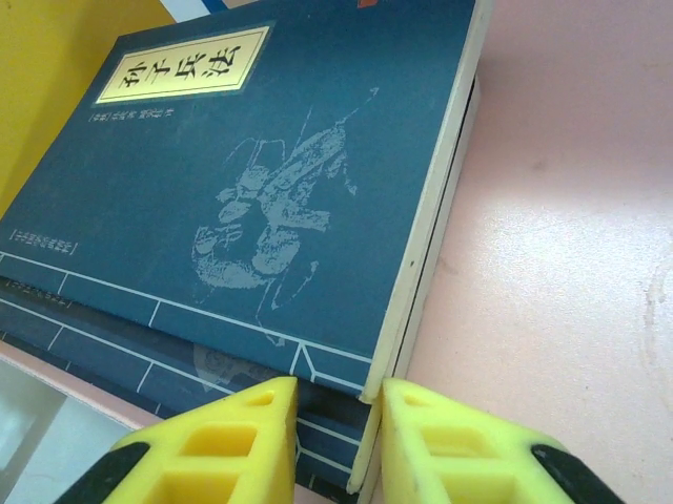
the top book seen at 235,196 distance along gripper axis:
4.6 cm
lateral and vertical TCP move to the yellow label seen at 213,63:
4.9 cm left, then 6.6 cm up
the yellow label seen at 213,63 approach depth from the gripper tips:
10.6 cm
